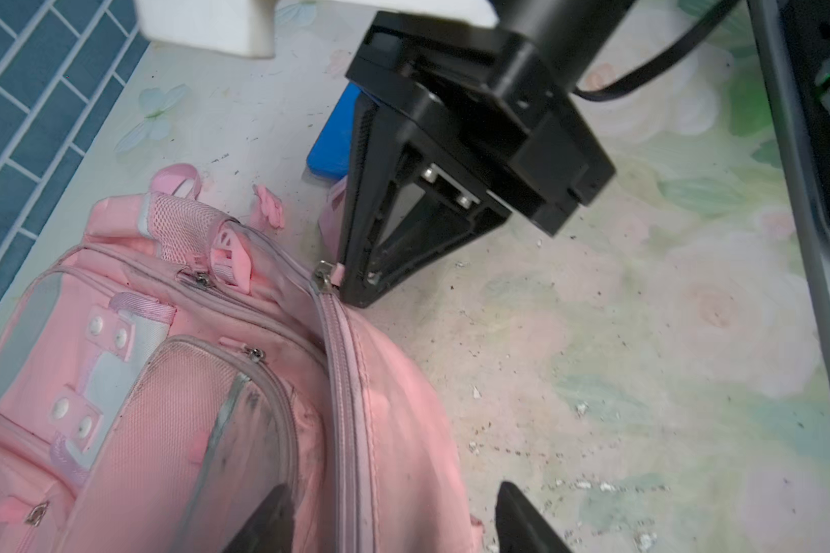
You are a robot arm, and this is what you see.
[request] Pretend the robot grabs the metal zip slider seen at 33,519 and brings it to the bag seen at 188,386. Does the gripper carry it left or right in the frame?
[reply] right
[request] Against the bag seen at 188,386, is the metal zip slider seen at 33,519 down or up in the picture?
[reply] down
